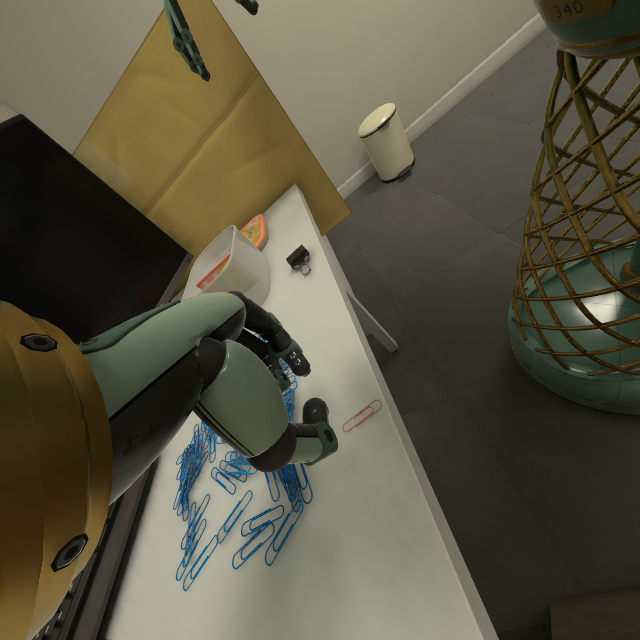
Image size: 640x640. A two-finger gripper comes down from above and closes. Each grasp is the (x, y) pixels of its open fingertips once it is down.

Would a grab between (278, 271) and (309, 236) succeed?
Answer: No

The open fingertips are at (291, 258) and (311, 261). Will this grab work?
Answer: Yes

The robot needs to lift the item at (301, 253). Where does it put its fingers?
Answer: [[288, 272], [313, 247]]

